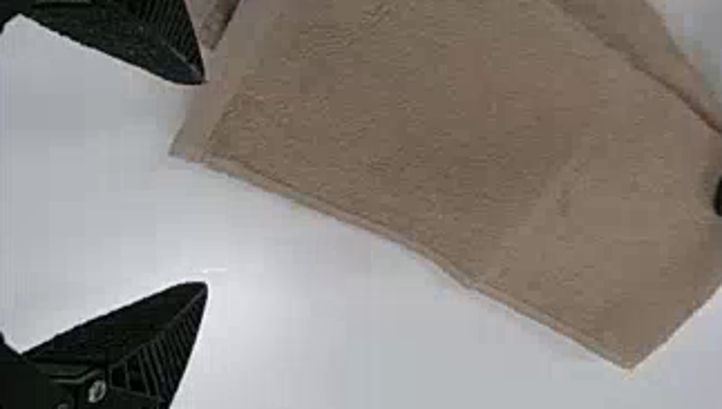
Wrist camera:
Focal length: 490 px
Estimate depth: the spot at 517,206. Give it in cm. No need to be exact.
30
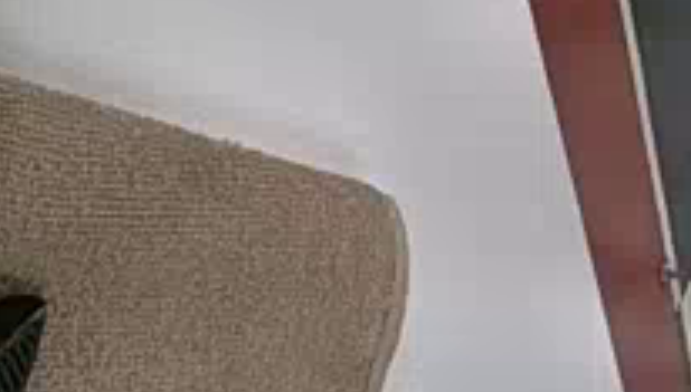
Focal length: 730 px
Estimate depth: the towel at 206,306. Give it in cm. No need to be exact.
23
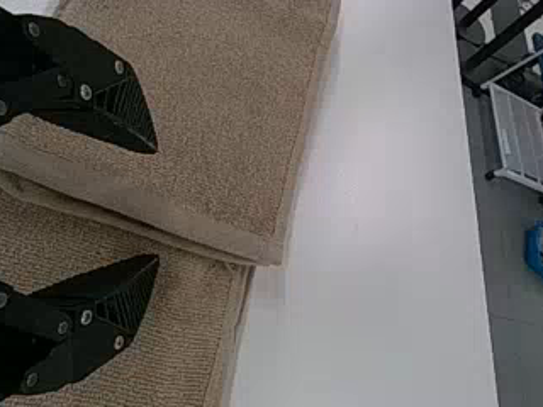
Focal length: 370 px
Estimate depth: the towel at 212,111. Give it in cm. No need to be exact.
25
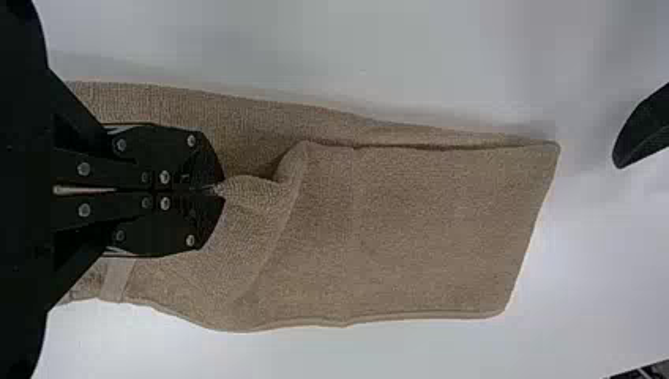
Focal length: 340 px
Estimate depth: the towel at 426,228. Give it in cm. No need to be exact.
30
